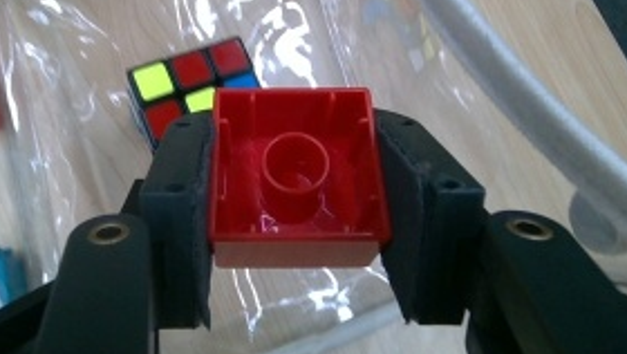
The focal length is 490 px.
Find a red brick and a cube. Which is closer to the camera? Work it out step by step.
Red brick: pixel (296, 171), depth ≈ 10.2 cm
Cube: pixel (195, 81), depth ≈ 22.0 cm
Depths: 10.2 < 22.0
Closer to the camera: red brick
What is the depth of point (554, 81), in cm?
33.0
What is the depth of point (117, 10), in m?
0.285
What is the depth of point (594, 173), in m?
0.077
